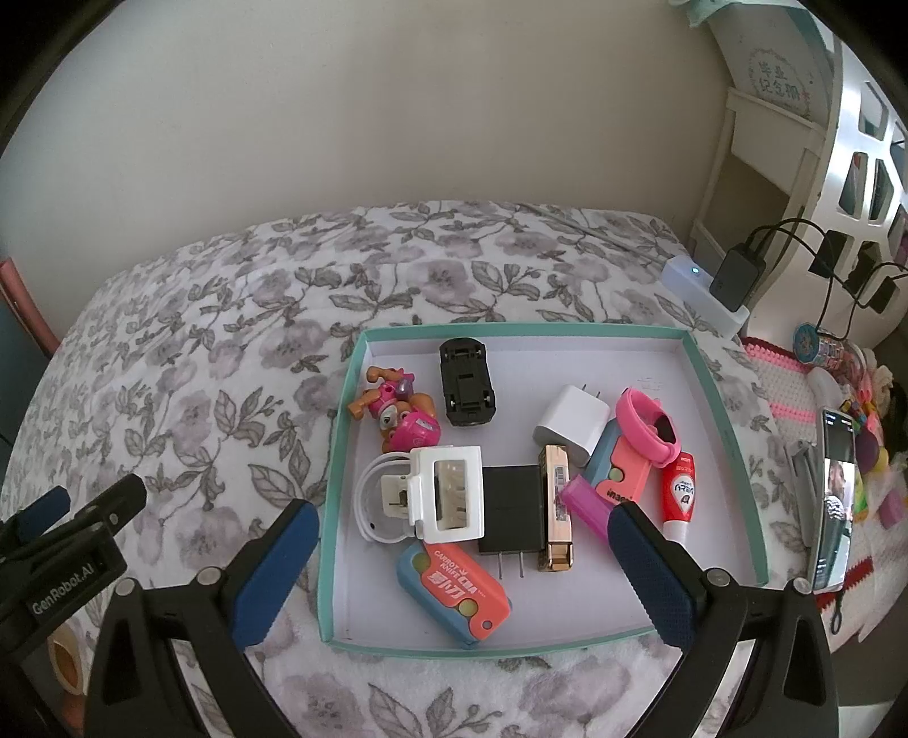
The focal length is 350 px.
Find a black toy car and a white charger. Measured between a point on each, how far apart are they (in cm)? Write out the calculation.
Black toy car: pixel (466, 381), depth ≈ 24.8 cm
White charger: pixel (571, 423), depth ≈ 22.5 cm
Gap in the image plane ≈ 7.5 cm
Depth gap = 24.8 − 22.5 = 2.3 cm
Total distance = √(gap in the image plane² + depth gap²) = √(7.5² + 2.3²) = 7.8 cm
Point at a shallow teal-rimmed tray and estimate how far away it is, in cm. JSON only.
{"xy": [728, 439], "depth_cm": 21.7}
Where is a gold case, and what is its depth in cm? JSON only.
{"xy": [555, 506], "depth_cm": 20.0}
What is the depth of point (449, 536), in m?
0.176
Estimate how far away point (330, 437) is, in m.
0.259
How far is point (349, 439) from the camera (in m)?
0.241
